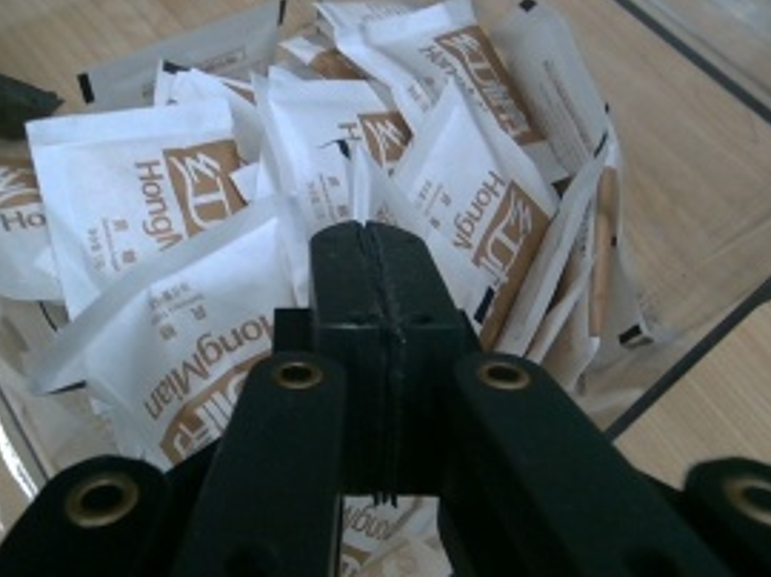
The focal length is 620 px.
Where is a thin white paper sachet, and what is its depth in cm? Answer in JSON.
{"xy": [132, 167], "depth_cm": 14.9}
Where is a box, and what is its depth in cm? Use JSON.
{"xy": [755, 89], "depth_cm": 11.0}
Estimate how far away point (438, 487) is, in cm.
8.2
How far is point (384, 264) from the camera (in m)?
0.099
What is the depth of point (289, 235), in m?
0.131
